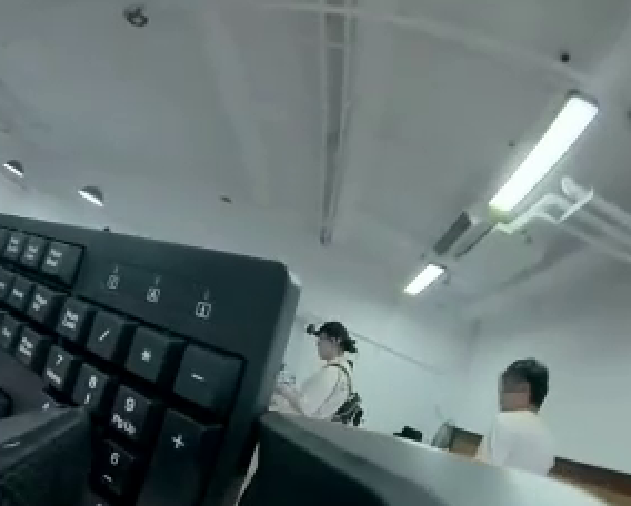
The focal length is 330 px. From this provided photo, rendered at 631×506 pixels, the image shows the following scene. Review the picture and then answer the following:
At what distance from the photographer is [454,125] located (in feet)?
9.96

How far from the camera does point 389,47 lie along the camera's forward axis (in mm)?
2495

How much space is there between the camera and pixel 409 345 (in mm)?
6127

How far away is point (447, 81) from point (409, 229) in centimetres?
259.2

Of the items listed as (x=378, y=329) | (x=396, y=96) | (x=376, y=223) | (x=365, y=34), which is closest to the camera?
(x=365, y=34)

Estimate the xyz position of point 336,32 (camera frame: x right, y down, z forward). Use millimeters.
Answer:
(268, -1665, 2433)

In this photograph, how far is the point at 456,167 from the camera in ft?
11.53

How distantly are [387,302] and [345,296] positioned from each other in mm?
758

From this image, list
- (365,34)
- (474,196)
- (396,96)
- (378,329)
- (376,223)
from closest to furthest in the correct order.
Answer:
1. (365,34)
2. (396,96)
3. (474,196)
4. (376,223)
5. (378,329)

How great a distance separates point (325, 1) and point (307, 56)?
2.209ft

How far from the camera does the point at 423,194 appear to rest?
4169 millimetres

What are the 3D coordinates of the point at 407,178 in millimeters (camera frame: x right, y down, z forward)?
(1067, -826, 4021)

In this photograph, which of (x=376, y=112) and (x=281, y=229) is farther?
(x=281, y=229)

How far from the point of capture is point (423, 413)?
18.677 ft

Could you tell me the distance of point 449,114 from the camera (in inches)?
115.64

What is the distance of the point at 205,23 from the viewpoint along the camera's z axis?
2.61 m

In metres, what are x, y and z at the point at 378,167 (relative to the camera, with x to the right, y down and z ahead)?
(0.753, -0.969, 4.051)

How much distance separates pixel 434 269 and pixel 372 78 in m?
2.47

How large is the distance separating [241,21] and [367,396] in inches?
224.78

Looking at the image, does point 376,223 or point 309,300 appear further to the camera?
point 309,300

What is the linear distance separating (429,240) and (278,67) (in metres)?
3.19

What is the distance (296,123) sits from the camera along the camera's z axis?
12.310 feet

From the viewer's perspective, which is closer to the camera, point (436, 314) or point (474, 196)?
point (474, 196)
